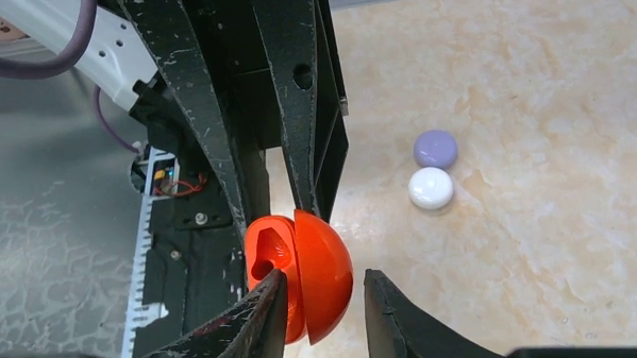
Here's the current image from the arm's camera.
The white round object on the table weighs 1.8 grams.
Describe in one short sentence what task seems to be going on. Two grippers seem to be handling a shiny orange object together.
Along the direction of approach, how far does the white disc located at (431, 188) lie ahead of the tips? 9.2 inches
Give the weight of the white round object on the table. 1.8 grams
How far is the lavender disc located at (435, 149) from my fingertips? 14.0 inches
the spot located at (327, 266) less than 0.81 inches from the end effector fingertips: yes
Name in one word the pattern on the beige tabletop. Marbled
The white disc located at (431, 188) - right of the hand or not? yes
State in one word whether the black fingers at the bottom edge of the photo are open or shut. Open
